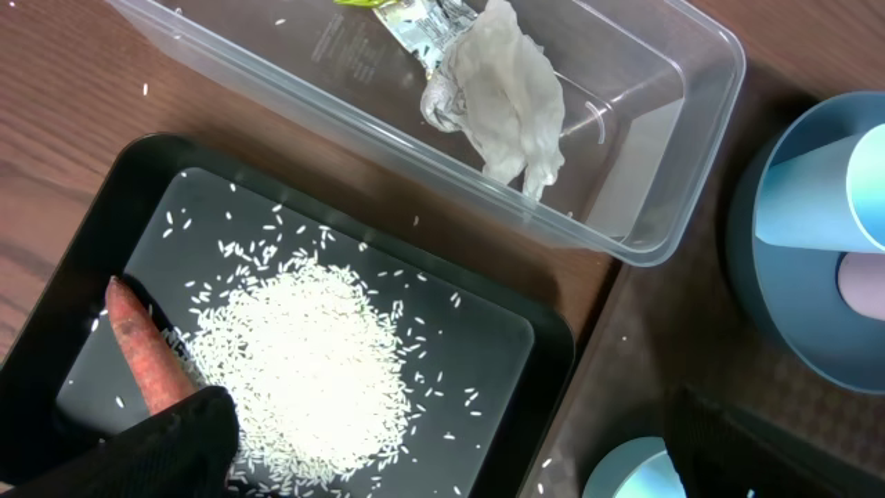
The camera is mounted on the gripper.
Question: In reach or out of reach: with a 60 cm straight-line reach from the fingertips, is the blue plate at <781, 275> within reach?
[A] Yes
[B] No
Answer: A

Question: If someone slid the black tray at <502, 352> over to the blue plate at <781, 275>, would it travel up or down in the frame?
[A] down
[B] up
Answer: B

Question: If the robot picked up the blue plate at <781, 275>, which horizontal direction would it need to carry it to reach the black tray at <502, 352>?
[A] left
[B] right
Answer: A

Question: Would moving the gripper ahead by 7 cm carry its fingertips past the black tray at <502, 352>?
[A] No
[B] Yes
Answer: A

